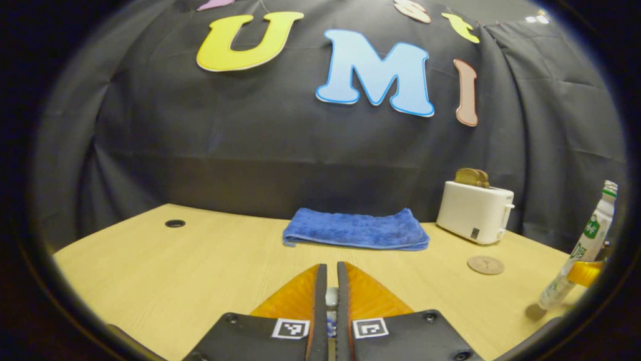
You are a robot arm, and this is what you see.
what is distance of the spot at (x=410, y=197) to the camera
58 cm
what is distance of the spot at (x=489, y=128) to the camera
57 cm
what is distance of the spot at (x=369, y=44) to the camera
49 cm
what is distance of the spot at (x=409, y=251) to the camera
40 cm
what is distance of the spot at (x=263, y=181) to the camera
54 cm
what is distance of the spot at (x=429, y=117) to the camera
54 cm
